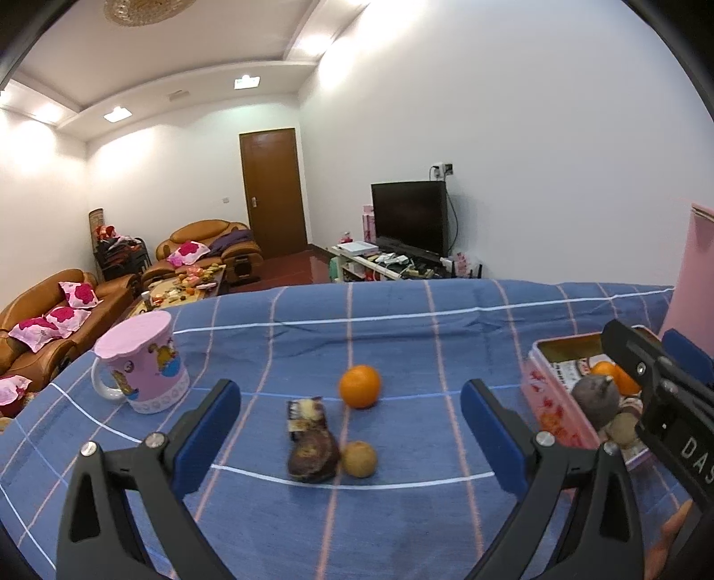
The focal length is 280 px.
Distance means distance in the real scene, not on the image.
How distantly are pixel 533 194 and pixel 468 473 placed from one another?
1301mm

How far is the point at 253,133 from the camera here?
3.49 metres

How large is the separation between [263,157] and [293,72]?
4.787ft

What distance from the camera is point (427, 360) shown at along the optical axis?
26.4 cm

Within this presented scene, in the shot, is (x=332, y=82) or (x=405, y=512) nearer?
(x=405, y=512)

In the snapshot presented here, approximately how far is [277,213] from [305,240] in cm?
67.5

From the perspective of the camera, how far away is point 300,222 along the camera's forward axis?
434.4 centimetres

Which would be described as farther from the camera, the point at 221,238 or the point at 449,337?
the point at 221,238

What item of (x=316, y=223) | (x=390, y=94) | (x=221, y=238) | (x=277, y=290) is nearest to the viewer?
(x=277, y=290)

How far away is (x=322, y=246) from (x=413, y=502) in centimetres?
405.8

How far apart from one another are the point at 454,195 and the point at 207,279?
5.880 ft

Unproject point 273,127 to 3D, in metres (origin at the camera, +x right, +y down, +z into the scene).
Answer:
(-1.201, -2.834, 3.586)

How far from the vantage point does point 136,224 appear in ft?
10.16

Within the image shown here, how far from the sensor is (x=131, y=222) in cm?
304.0

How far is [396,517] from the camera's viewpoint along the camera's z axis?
0.430 feet

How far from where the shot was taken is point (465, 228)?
1469 millimetres

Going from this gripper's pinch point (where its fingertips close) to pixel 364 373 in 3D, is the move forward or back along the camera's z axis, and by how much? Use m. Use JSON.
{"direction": "forward", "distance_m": 0.101}

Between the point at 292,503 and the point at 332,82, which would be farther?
the point at 332,82

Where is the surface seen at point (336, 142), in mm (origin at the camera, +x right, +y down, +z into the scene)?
(-141, -1868, 2745)

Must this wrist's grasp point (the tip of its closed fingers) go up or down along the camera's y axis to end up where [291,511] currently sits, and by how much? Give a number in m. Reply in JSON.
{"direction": "down", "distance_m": 0.101}

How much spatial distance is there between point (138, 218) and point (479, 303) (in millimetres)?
4553

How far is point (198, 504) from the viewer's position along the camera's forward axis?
0.13 m

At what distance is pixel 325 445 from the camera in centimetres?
16.3

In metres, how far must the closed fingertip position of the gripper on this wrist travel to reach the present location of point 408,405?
0.12

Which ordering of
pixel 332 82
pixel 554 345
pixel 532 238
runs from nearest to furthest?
1. pixel 554 345
2. pixel 532 238
3. pixel 332 82

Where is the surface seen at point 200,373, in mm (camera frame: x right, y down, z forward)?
(-179, 83, 289)

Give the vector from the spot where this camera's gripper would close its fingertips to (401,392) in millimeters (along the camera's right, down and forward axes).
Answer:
(49, 46, 112)
